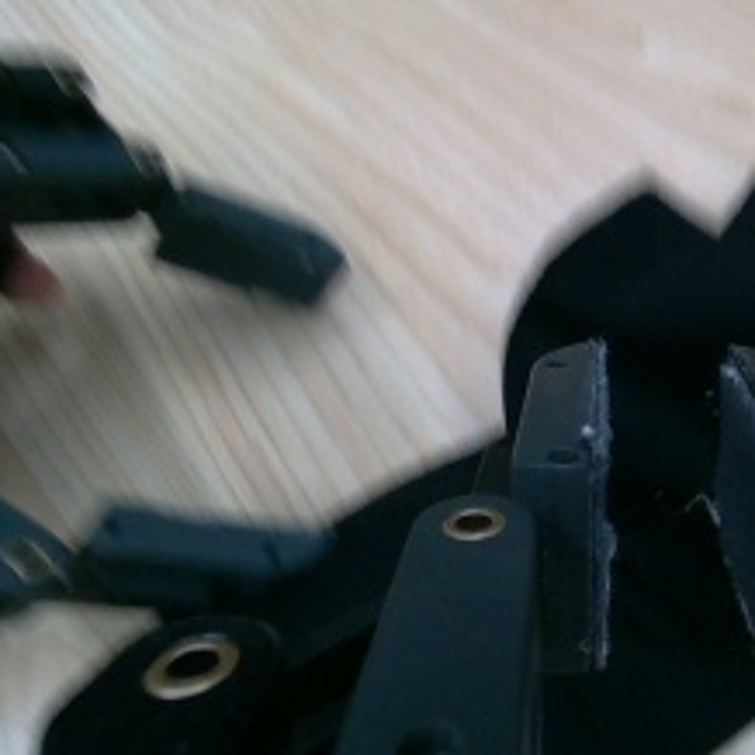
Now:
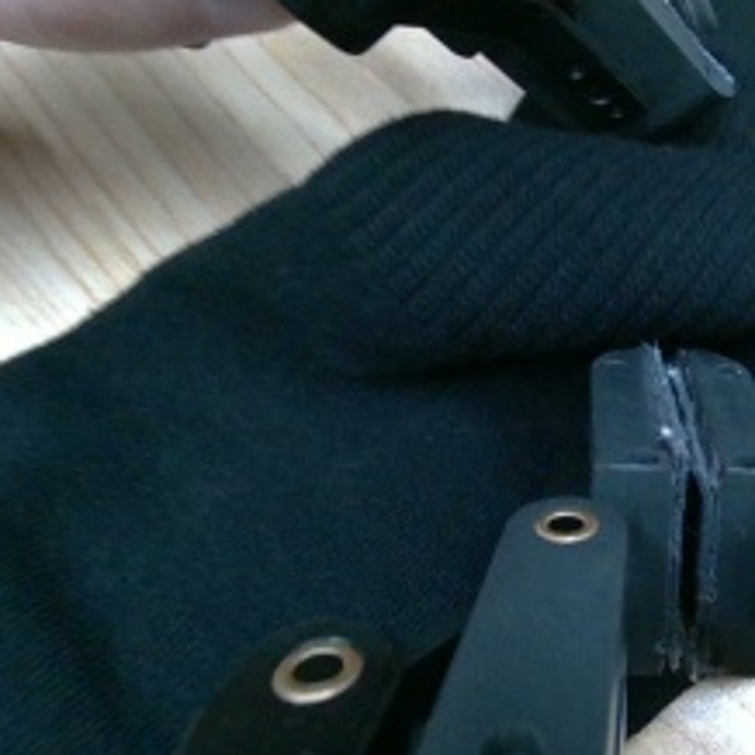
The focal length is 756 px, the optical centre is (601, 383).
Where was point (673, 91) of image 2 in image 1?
moved
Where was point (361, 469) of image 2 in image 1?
hidden
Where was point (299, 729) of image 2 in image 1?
on the gripper
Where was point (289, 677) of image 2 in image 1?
on the gripper
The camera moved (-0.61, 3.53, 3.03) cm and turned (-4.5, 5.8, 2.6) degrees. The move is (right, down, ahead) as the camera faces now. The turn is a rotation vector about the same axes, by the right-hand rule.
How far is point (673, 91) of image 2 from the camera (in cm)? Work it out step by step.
In image 1: it moved, so can't triangulate
Depth by eye ≈ 10.9 cm
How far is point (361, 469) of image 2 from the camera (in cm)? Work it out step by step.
In image 1: hidden, so can't triangulate
Depth by eye ≈ 10.1 cm
